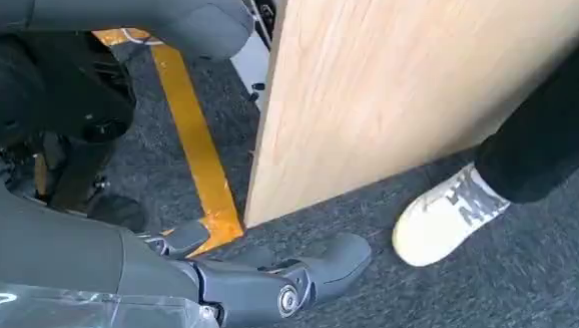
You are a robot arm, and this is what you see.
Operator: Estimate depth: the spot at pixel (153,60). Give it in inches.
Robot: 35.4 inches.
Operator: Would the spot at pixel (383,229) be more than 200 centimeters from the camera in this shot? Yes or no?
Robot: No.
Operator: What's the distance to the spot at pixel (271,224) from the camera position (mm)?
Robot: 814 millimeters.
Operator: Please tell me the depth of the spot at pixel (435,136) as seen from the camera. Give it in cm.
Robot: 81.9 centimeters.
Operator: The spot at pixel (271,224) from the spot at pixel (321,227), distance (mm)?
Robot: 94 millimeters.
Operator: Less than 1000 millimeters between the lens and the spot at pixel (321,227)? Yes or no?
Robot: Yes.
